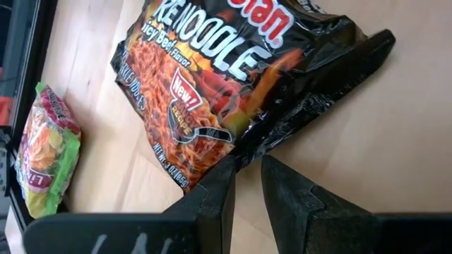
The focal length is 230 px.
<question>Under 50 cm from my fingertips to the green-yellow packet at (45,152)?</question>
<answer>Yes</answer>
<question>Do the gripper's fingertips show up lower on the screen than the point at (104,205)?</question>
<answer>No</answer>
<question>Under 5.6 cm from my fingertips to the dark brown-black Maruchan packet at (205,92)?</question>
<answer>Yes</answer>
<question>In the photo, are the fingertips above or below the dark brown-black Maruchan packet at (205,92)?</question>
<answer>Below</answer>
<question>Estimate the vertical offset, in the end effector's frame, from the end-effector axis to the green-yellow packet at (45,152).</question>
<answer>4.5 cm down</answer>
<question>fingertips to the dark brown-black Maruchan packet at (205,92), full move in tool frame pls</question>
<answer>2.1 cm to the left / 3.5 cm up / 1.0 cm forward</answer>
